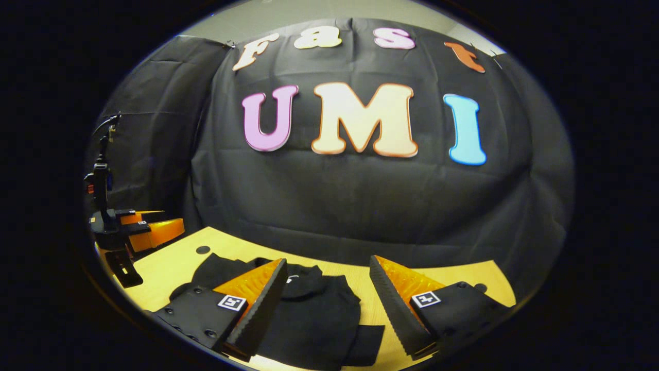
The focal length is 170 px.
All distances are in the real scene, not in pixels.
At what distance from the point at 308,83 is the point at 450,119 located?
560 mm

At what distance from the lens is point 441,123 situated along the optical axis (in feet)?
1.426

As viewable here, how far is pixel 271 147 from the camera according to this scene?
614 millimetres

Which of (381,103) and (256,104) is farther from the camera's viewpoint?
(256,104)

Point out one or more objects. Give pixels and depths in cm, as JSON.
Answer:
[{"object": "yellow wood-grain tabletop", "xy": [443, 275], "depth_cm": 32.7}, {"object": "black garment", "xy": [309, 319], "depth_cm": 20.8}]

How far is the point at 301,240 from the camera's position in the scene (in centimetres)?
67.5

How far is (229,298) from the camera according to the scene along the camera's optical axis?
6.3 centimetres

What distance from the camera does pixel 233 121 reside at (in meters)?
0.631

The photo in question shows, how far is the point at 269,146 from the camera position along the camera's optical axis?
24.21 inches

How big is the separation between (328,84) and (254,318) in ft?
2.365

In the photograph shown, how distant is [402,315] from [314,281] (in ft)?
0.978

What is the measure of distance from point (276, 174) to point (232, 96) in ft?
1.878

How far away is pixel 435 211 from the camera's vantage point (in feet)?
1.706

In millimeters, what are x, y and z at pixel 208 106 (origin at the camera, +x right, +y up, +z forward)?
(-680, 622, 647)

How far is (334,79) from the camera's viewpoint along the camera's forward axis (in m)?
0.489

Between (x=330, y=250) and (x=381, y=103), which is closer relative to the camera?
(x=381, y=103)

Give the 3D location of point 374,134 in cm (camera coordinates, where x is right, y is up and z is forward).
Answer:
(16.0, 25.3, 51.2)

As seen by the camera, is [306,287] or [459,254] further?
[459,254]
